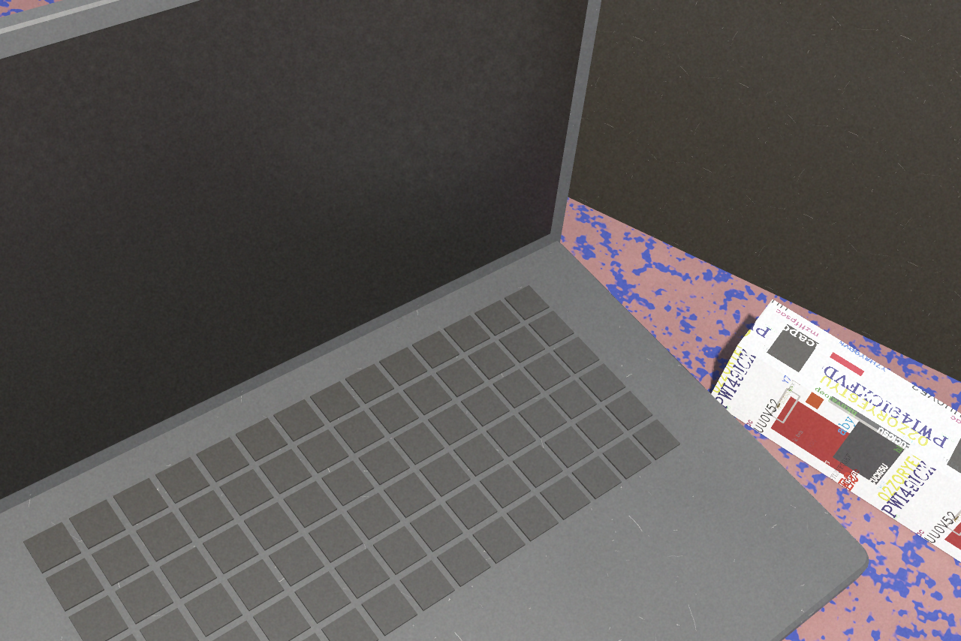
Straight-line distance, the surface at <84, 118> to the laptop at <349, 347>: 19.6 cm.
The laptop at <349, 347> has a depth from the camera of 55.4 cm.
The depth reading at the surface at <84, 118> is 38.8 cm.
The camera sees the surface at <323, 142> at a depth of 46.6 cm.
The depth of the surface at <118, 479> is 49.1 cm.
